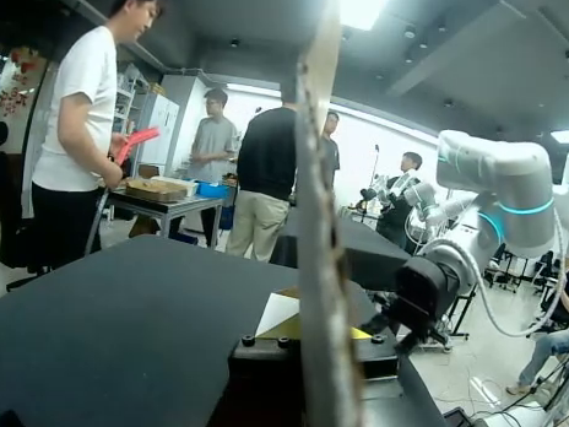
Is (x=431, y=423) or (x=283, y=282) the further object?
(x=283, y=282)

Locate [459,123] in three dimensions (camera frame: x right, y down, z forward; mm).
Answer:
(3383, -1843, 4025)

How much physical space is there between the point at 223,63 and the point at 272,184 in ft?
12.365

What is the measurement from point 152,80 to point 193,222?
2.731m

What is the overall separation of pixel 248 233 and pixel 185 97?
350.2cm

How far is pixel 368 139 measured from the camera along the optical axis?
13.489 ft

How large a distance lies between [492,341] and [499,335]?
265 millimetres

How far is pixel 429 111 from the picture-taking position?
13.198ft

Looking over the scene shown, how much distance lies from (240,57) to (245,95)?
754 mm

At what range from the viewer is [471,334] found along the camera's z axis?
1.823 metres

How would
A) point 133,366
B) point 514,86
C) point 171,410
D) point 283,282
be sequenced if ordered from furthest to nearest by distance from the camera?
point 514,86 > point 283,282 > point 133,366 > point 171,410

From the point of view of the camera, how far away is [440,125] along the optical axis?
13.411ft

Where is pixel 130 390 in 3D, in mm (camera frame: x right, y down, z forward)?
(-182, 194, 201)

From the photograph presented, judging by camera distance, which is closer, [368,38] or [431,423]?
[431,423]

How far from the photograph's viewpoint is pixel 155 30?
8.917 ft

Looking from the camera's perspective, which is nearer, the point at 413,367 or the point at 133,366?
the point at 133,366

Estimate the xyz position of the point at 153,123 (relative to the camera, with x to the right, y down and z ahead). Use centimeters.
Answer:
(-193.9, -132.0, 328.8)

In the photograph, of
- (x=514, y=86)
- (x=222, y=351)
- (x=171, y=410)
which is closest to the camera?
(x=171, y=410)

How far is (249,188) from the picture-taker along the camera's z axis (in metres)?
1.579

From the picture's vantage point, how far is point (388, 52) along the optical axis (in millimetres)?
3070

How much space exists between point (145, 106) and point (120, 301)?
367.1 centimetres

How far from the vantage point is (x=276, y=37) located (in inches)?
136.72

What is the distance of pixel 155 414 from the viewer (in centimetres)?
18.4
